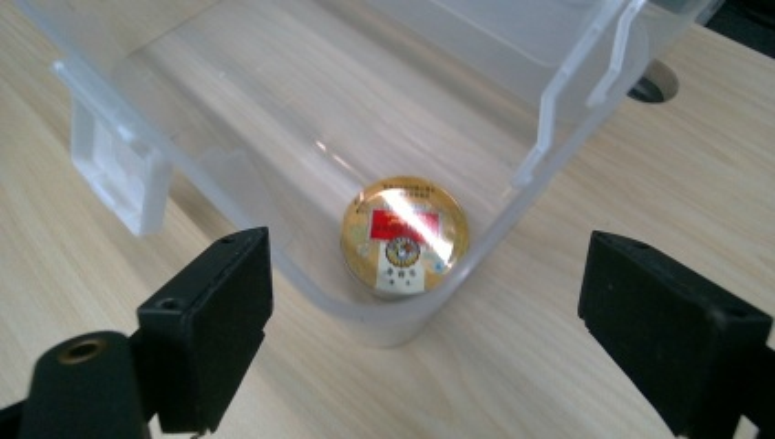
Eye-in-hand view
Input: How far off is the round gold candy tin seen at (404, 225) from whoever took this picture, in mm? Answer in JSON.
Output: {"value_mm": 222}
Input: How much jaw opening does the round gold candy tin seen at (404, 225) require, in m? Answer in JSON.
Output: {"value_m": 0.065}
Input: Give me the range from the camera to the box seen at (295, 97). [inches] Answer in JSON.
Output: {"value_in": 11.5}
